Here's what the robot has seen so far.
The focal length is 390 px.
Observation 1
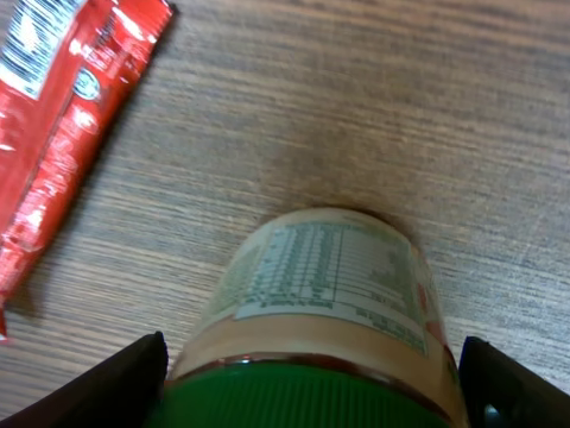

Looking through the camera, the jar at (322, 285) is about 79 millimetres away.
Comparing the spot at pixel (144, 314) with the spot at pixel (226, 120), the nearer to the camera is the spot at pixel (226, 120).
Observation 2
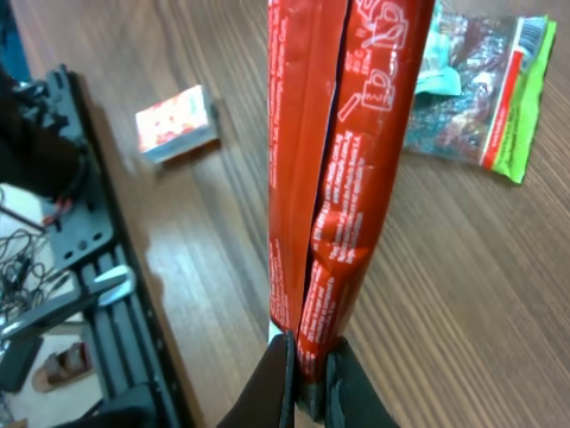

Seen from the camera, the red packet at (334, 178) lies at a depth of 67 millimetres.
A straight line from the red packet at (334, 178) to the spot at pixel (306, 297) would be 27 millimetres long.
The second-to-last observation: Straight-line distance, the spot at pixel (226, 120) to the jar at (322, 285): 57 millimetres.
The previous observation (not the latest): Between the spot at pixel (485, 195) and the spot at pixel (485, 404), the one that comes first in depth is the spot at pixel (485, 404).
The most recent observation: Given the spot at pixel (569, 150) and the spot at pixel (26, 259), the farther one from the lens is the spot at pixel (26, 259).
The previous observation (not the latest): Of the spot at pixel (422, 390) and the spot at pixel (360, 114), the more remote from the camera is the spot at pixel (360, 114).
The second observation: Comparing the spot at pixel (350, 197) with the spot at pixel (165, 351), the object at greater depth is the spot at pixel (165, 351).
